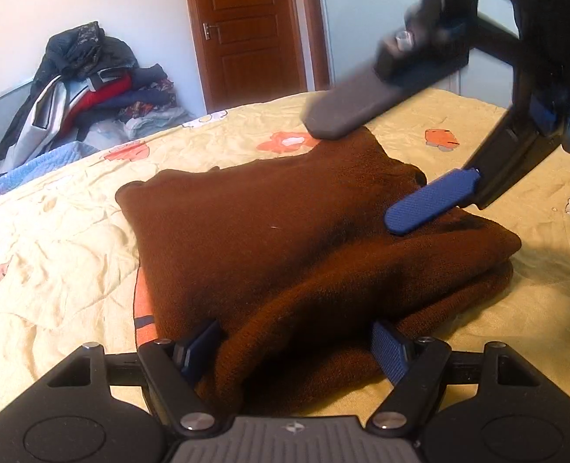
How far from the camera would you say the brown knit garment at pixel (299, 235) is? Answer in a sentence. It may not be in the frame, in which case answer "absent".

That's 174 mm.

Point to the yellow flowered bedspread. It may not be in the frame, in which case answer "absent".

(46, 235)

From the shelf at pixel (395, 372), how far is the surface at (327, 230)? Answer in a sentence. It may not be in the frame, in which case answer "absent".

absent

At which pixel can you see the wooden door, and how far away, in millimeters? It may not be in the frame, in which case answer "absent".

(247, 31), 2247 mm

How long would a straight line from the surface at (288, 48) to the surface at (272, 89) be? Tell me briefly.

approx 397 mm

